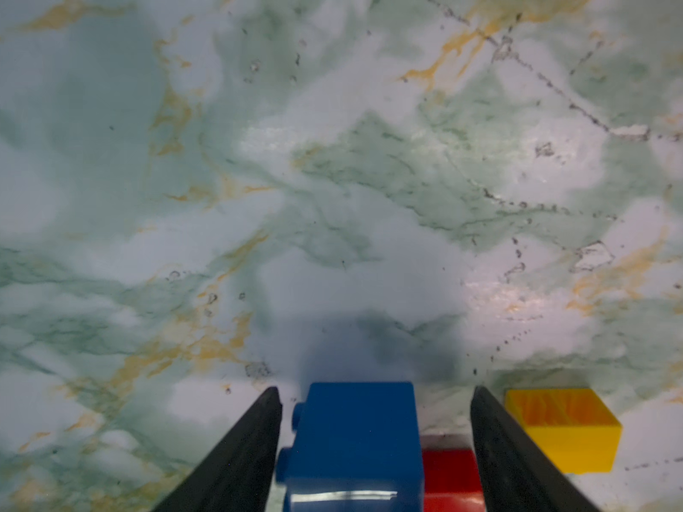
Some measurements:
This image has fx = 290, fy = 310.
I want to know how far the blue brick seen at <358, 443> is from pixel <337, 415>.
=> 0.012 metres
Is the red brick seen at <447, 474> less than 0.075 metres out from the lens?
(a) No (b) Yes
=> (a)
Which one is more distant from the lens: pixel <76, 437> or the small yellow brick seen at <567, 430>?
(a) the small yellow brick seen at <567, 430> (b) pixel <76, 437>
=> (b)
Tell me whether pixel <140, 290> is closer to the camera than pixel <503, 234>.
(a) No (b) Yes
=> (a)
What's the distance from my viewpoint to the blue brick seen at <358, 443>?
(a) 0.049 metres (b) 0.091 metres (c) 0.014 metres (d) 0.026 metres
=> (b)
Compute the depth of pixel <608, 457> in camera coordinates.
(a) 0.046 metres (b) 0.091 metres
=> (b)
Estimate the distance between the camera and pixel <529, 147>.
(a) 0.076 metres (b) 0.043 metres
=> (a)
